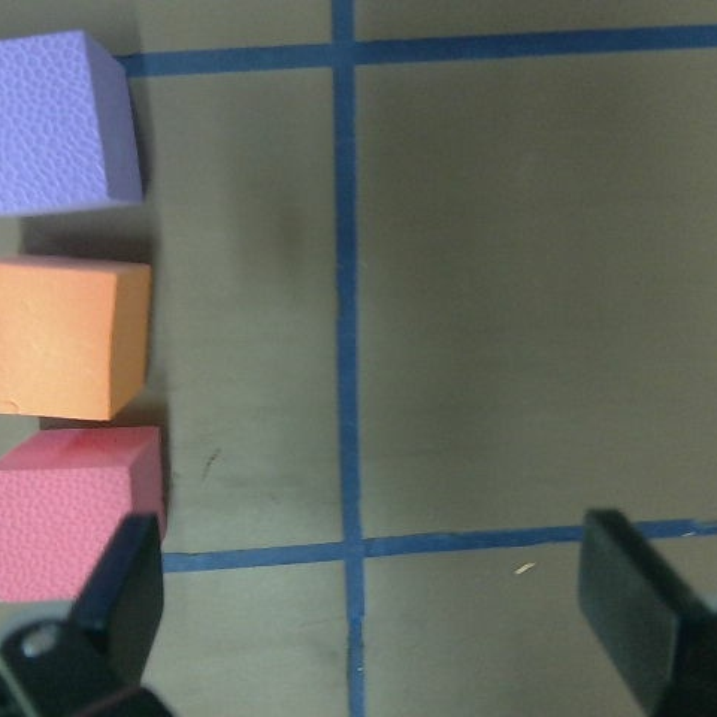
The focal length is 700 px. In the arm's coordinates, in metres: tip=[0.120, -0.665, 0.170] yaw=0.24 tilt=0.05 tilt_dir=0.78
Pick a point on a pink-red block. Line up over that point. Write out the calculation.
Pink-red block: at (60, 492)
Where the gripper would land: (336, 368)
Offset right in the image ~ -0.117 m
Offset up in the image ~ -0.038 m
Image right, in the arm's axes = (cos(yaw), sin(yaw)) = (cos(0.24), sin(0.24)) = (0.971, 0.238)
Image up, in the arm's axes = (-sin(yaw), cos(yaw)) = (-0.238, 0.971)
Move = offset right * image right + offset up * image up = -0.117 * (0.971, 0.238) + (-0.038) * (-0.238, 0.971) = (-0.105, -0.065) m
Target = tip + move = (0.120, -0.665) + (-0.105, -0.065) = (0.015, -0.730) m
Length of the move = sqrt((-0.105)**2 + (-0.065)**2) = 0.123 m
Already lined up (within 0.02 m)? 0.123 >= 0.02, so no
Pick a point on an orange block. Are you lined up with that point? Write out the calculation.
Orange block: at (54, 327)
Where the gripper would land: (336, 368)
Offset right in the image ~ -0.111 m
Offset up in the image ~ 0.031 m
Image right, in the arm's axes = (cos(yaw), sin(yaw)) = (cos(0.24), sin(0.24)) = (0.971, 0.238)
Image up, in the arm's axes = (-sin(yaw), cos(yaw)) = (-0.238, 0.971)
Move = offset right * image right + offset up * image up = -0.111 * (0.971, 0.238) + 0.031 * (-0.238, 0.971) = (-0.115, 0.004) m
Target = tip + move = (0.120, -0.665) + (-0.115, 0.004) = (0.005, -0.661) m
Length of the move = sqrt((-0.115)**2 + 0.004**2) = 0.115 m
Lined up (within 0.02 m)? 0.115 >= 0.02, so no
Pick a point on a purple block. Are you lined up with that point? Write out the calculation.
Purple block: at (30, 111)
Where the gripper would land: (336, 368)
Offset right in the image ~ -0.111 m
Offset up in the image ~ 0.111 m
Image right, in the arm's axes = (cos(yaw), sin(yaw)) = (cos(0.24), sin(0.24)) = (0.971, 0.238)
Image up, in the arm's axes = (-sin(yaw), cos(yaw)) = (-0.238, 0.971)
Move = offset right * image right + offset up * image up = -0.111 * (0.971, 0.238) + 0.111 * (-0.238, 0.971) = (-0.134, 0.081) m
Target = tip + move = (0.120, -0.665) + (-0.134, 0.081) = (-0.014, -0.584) m
Length of the move = sqrt((-0.134)**2 + 0.081**2) = 0.157 m
Lined up (within 0.02 m)? 0.157 >= 0.02, so no
